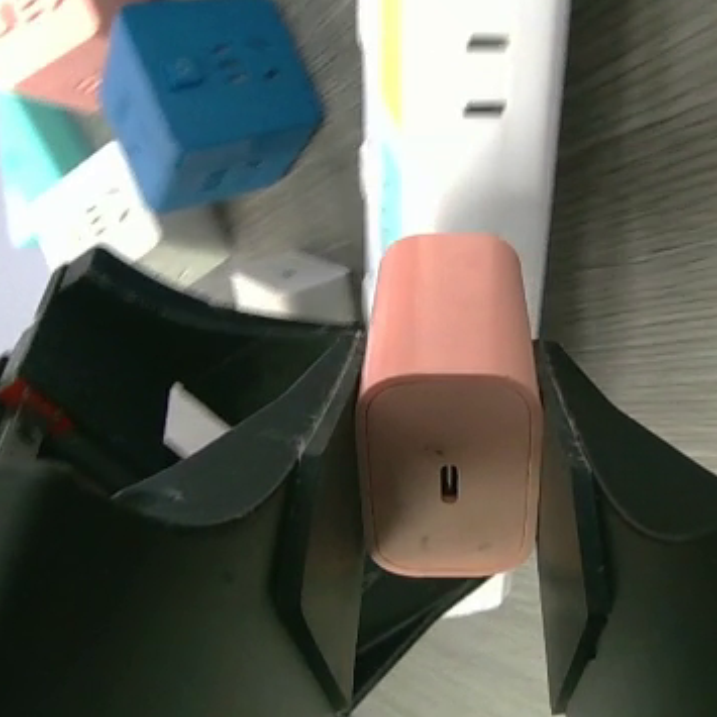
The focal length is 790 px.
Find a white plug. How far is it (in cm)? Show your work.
Position in the image: (95, 207)
Endpoints: (55, 184), (192, 283)
Size in pixels = √((192 - 55)² + (283 - 184)²) = 169 px
Real size ≈ 8.1 cm
Distance = focal length × real size / size in pixels = 790 × 8.1 / 169 = 37.9 cm
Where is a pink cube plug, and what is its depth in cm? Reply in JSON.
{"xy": [43, 3], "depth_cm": 34.9}
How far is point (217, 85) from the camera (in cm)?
28.1
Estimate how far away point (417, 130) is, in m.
0.169
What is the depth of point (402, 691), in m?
0.411
